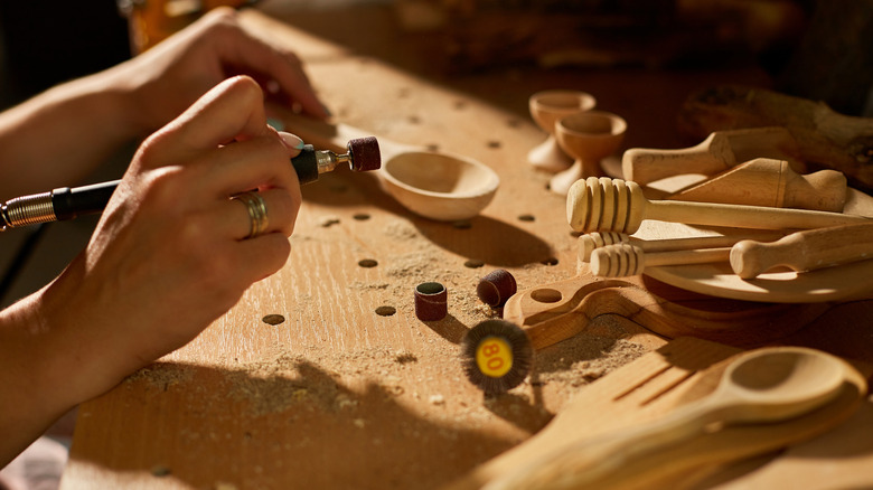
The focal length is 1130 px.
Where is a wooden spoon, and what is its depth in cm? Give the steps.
Position in the image: (410, 170)
Endpoints: (271, 110), (488, 201)
Span in pixels = sqrt((488 - 271)^2 + (201 - 110)^2) = 235 px
Real span ≈ 13.8 cm
Distance = focal length * real span / span in pixels = 1130 * 13.8 / 235 = 66.4 cm
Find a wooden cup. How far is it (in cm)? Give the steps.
Position in the image: (547, 120)
Endpoints: (542, 169), (564, 91)
Span in pixels = sqrt((564 - 542)^2 + (169 - 91)^2) = 81 px
Real span ≈ 5.2 cm
Distance = focal length * real span / span in pixels = 1130 * 5.2 / 81 = 72.5 cm
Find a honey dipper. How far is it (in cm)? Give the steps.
Position in the image: (636, 208)
Endpoints: (566, 204), (871, 222)
Span in pixels = sqrt((871 - 566)^2 + (222 - 204)^2) = 306 px
Real span ≈ 14.3 cm
Distance = focal length * real span / span in pixels = 1130 * 14.3 / 306 = 52.8 cm
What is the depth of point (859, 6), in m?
0.730
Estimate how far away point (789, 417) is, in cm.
43.7
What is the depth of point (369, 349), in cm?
53.3
